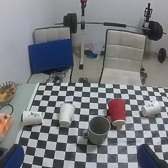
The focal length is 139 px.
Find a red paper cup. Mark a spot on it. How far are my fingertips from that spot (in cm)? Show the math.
Where the fingertips would meet: at (79, 140), depth: about 13.1 cm
Red paper cup: at (116, 112), depth: about 59.9 cm
Ahead = object depth - fingertip depth = 59.9 - 13.1 = 46.8 cm
Right of the fingertips: about 16.3 cm
Down from the fingertips: about 0.1 cm
Distance = sqrt(ahead^2 + right^2 + down^2) = sqrt(46.8^2 + 16.3^2 + 0.1^2) = 49.6 cm
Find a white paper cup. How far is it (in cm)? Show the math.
Pixel: (66, 114)
Edge pixels: (65, 127), (68, 102)
Apparent size = sqrt((68 - 65)^2 + (127 - 102)^2) = 25 px
Actual size: about 11.5 cm
Depth = focal length * actual size / apparent size = 139 * 11.5 / 25 = 63.9 cm
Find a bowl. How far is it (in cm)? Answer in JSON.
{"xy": [5, 91], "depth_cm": 78.1}
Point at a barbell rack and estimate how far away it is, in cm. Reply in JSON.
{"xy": [112, 25], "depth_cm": 174.7}
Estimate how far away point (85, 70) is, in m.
2.07
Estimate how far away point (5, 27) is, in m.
0.79
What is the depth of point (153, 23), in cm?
159.6
